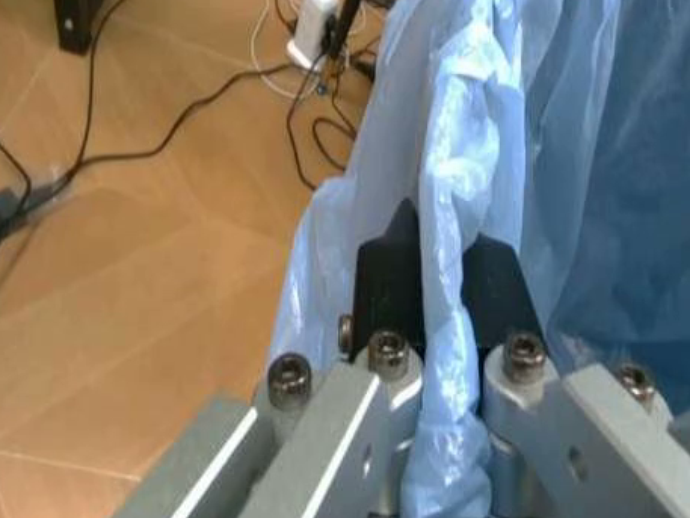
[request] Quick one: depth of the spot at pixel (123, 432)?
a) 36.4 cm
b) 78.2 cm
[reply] b
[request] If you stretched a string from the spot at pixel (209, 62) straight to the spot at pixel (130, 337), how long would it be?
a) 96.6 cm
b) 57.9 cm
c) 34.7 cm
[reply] b
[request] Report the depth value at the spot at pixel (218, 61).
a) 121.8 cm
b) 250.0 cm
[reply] a
